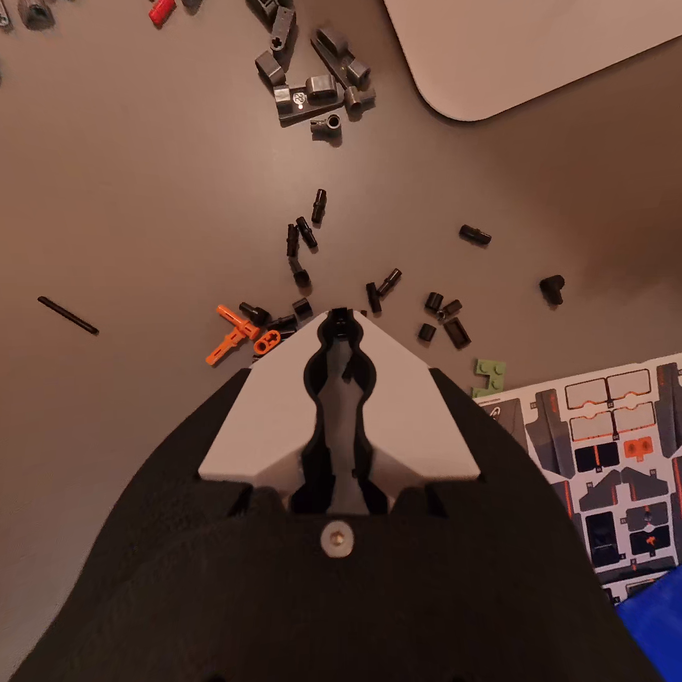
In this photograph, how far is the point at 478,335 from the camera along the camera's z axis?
158 millimetres

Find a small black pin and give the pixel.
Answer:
(340, 323)

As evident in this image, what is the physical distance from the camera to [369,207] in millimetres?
154

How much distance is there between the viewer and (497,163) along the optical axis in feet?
0.506

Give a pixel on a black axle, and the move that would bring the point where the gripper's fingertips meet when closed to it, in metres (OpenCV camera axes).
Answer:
(68,315), offset (-0.142, 0.002, -0.004)

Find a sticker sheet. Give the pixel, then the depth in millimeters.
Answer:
(609, 461), 162 millimeters

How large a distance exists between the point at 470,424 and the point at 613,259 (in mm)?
157

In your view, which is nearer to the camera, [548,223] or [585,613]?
[585,613]

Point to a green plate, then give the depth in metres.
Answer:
(488,373), 0.157 metres

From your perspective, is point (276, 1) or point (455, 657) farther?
point (276, 1)

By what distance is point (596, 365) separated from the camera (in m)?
0.160

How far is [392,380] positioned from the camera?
90mm

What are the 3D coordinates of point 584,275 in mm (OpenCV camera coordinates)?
(135, -36, 158)

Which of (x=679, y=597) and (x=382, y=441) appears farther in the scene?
(x=679, y=597)

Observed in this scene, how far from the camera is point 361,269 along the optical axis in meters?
0.155

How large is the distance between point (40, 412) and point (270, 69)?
0.215 metres

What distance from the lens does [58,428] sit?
0.506 feet

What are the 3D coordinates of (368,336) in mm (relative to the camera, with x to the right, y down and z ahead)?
(11, -2, 111)

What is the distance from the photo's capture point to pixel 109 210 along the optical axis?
150 millimetres

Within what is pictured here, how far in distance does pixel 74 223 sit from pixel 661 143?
317 millimetres

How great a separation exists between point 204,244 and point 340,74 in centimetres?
11.2
